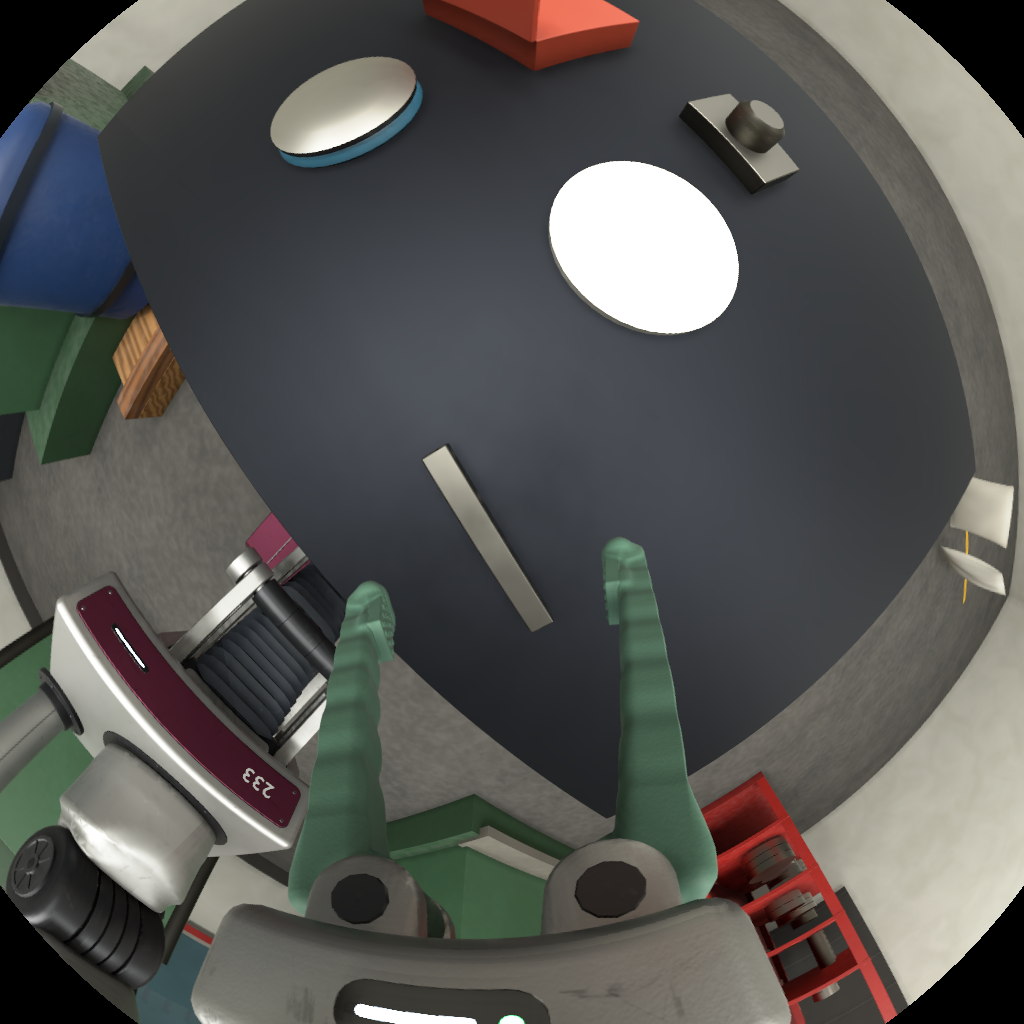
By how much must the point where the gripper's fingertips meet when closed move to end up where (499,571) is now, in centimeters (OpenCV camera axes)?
(-0.3, 1.6, 14.6)

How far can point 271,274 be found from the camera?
262mm

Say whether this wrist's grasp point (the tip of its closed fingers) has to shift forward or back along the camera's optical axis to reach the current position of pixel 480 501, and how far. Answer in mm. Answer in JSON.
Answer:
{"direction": "forward", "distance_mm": 132}

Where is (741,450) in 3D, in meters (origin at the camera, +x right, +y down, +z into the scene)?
(0.216, -0.058, 0.312)

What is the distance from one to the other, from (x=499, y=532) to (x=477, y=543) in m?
0.020

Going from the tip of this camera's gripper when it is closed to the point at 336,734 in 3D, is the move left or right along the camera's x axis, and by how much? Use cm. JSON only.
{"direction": "left", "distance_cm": 3.4}

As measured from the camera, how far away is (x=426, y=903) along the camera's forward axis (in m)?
0.034

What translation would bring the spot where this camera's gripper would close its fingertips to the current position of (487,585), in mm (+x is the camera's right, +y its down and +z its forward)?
(-14, 33, 168)

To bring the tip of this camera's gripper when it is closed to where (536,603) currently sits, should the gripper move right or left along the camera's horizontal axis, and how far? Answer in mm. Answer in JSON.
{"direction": "right", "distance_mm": 29}

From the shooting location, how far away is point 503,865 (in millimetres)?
1279

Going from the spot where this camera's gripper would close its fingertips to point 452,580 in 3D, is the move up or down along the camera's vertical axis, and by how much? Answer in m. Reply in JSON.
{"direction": "down", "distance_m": 0.028}

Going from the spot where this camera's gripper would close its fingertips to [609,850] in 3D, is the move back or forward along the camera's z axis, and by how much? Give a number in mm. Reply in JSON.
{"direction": "back", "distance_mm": 133}

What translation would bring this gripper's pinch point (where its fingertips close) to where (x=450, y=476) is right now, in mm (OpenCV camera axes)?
(-41, -61, 126)

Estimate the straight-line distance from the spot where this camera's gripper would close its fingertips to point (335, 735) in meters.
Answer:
0.105

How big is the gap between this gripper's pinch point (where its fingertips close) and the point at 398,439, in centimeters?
18.6

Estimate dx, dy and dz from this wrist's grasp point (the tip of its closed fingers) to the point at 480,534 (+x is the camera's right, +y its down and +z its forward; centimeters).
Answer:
(-1.8, -1.5, 13.8)

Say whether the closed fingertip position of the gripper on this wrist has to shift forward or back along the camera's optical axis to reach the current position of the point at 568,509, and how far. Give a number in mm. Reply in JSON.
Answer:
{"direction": "forward", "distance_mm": 153}

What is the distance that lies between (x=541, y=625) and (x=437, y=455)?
172 millimetres

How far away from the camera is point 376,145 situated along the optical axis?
22.7cm
